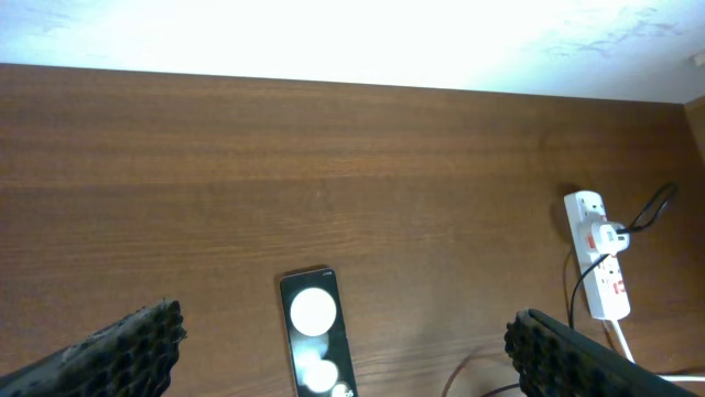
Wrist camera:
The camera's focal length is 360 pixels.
I'm trying to figure out if point (340, 108) or point (101, 98) is closer to the camera. Which? Answer in a sentence.
=> That would be point (101, 98).
What's the z-distance of point (555, 266) from the camera (m)? Tell me briefly.
=> Depth: 0.57 meters.
Judging from the image, how far is point (555, 266) from point (665, 296) (m)? Answer in a sentence.
=> They're about 0.25 meters apart.
Next, the distance between point (340, 108) and point (273, 24). Answer in m. Tell me briefly.
=> approx 0.15 meters
Tell me the distance from the viewpoint to point (273, 24). Answer in m. Answer in a sentence.
=> I'd estimate 0.40 meters.
I want to know how far point (665, 296) is from the camera. Answer in m. Tell me briefly.
=> Looks like 0.63 meters.
